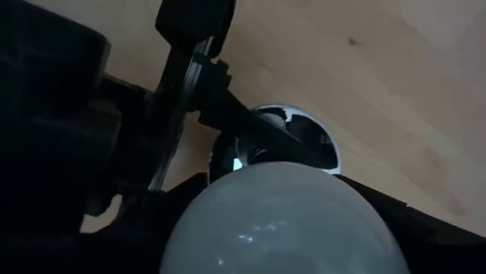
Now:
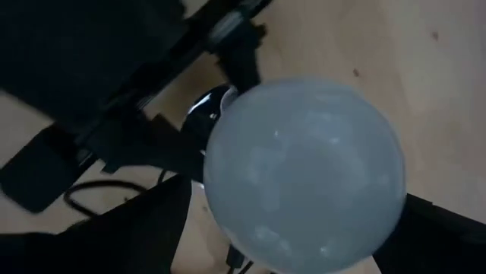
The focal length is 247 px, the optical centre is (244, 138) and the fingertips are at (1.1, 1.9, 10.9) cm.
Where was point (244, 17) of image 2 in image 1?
[202, 63]
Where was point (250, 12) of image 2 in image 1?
[206, 57]
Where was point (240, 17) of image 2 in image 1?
[198, 65]
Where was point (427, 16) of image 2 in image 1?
out of view
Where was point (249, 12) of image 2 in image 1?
[205, 57]
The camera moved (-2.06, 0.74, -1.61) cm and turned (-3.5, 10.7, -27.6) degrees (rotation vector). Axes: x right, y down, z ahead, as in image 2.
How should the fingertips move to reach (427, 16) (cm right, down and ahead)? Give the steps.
Same point in image 1: out of view, so can't triangulate
Depth ≈ 19.6 cm
Right of the camera ≈ 14.8 cm
Down from the camera ≈ -9.8 cm
Offset = (right, down, depth) - fingertips = (14.8, -9.8, 19.6) - (1.1, 1.9, 10.9) = (13.7, -11.7, 8.7) cm
Between the fingers? no
